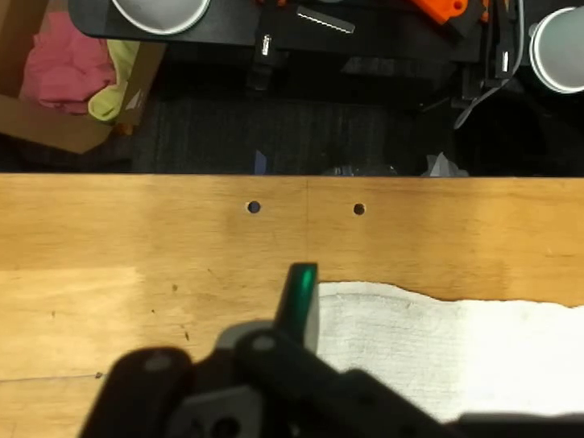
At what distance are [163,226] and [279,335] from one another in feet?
1.112

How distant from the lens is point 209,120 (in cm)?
135.0

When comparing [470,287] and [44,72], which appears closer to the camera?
[470,287]

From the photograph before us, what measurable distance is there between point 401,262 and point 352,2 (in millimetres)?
270

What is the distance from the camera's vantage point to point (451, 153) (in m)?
1.403

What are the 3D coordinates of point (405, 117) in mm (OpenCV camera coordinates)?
(273, -246, 1395)

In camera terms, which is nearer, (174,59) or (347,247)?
(347,247)

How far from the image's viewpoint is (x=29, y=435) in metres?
0.449

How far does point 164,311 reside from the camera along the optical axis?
449mm

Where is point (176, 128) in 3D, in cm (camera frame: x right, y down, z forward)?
(-25.3, -20.1, 134.4)

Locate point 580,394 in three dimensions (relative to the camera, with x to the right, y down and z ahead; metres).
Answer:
(0.246, 0.150, 0.483)

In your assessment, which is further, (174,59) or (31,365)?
(174,59)

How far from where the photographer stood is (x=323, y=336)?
45.9 centimetres

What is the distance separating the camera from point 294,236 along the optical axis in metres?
0.454

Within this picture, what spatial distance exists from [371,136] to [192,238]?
99.9cm

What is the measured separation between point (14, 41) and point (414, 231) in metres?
0.970

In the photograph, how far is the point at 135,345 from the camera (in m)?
0.450

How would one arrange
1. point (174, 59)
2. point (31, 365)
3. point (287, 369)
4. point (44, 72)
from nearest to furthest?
point (287, 369), point (31, 365), point (44, 72), point (174, 59)

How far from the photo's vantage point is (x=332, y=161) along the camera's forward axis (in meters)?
1.383

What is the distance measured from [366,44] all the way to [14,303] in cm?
37.9

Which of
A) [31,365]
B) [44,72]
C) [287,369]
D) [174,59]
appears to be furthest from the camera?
[174,59]

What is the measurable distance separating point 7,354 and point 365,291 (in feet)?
0.844

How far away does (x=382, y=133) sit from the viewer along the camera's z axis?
4.564 feet
